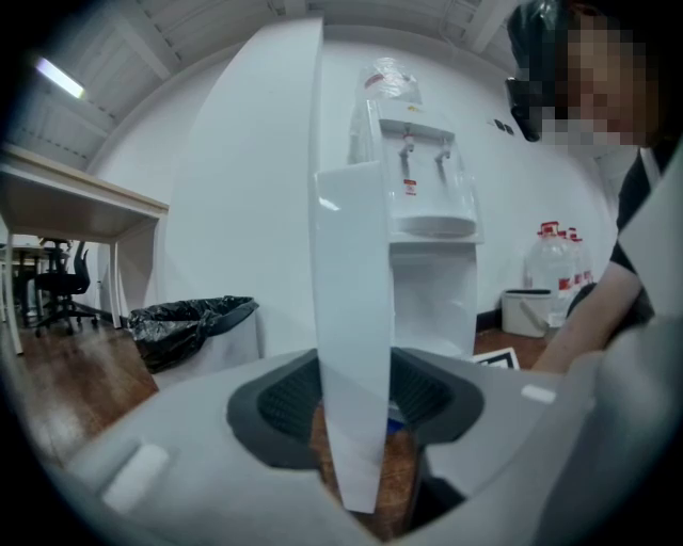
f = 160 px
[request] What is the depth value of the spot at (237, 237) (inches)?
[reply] Close to 14.5 in.
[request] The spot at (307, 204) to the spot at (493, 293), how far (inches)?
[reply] Close to 37.5 in.
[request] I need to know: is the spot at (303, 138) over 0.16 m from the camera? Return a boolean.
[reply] true
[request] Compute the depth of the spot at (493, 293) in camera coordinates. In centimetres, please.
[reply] Its depth is about 66.9 cm.
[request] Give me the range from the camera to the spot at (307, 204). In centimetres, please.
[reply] Approximately 38.0 cm.
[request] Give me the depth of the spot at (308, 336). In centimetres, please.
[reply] The camera is 37.6 cm from the spot at (308, 336).
